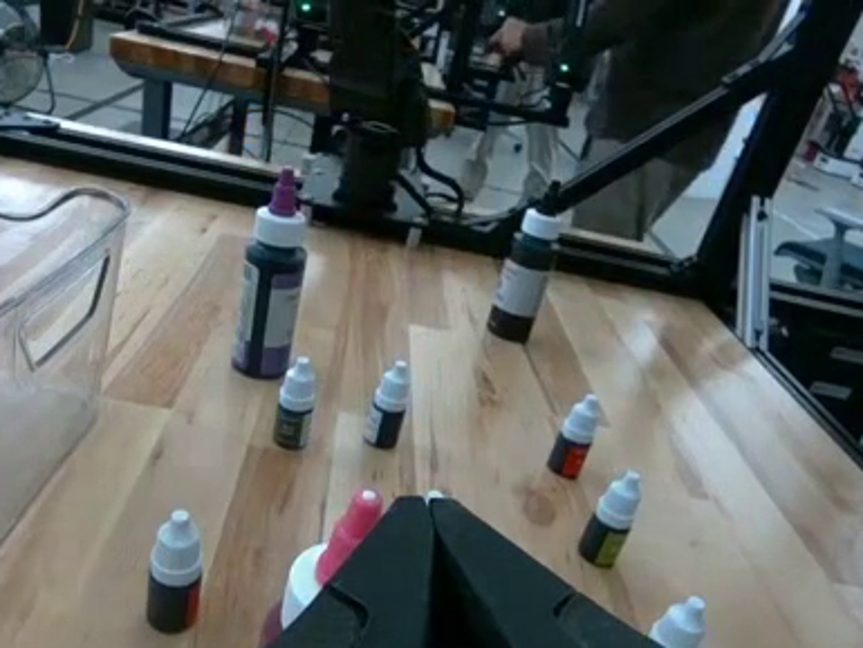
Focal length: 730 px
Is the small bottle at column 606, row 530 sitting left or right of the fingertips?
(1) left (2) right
2
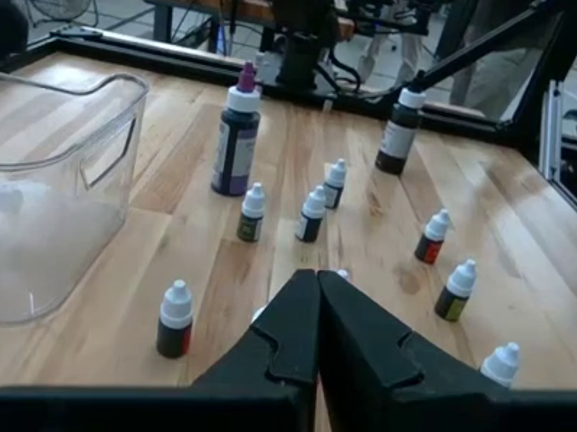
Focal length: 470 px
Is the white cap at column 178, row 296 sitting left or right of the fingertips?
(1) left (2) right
1
